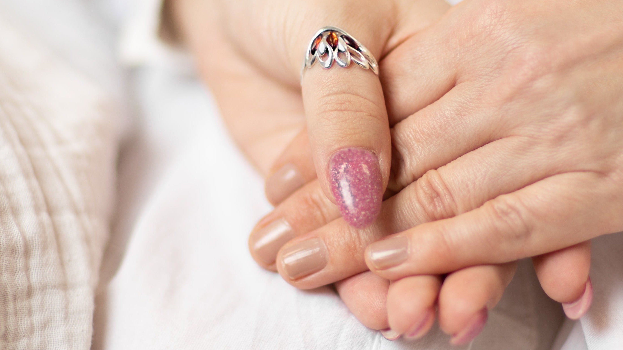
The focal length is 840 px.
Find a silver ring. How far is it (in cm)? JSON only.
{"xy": [337, 51], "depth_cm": 24.0}
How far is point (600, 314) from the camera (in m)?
0.242
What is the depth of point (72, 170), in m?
0.260
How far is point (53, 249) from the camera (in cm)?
24.0
